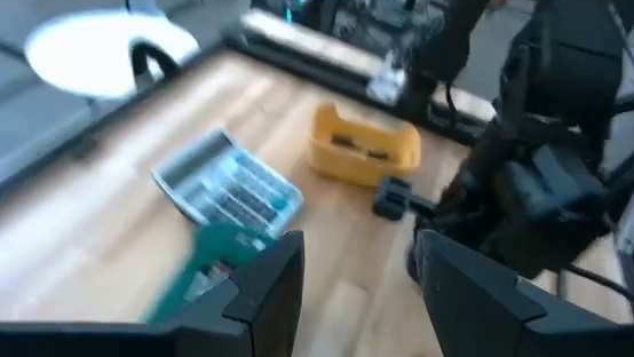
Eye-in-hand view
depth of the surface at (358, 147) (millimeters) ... 571
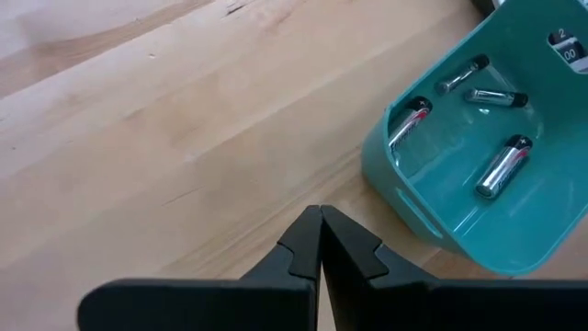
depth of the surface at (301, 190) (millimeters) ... 193
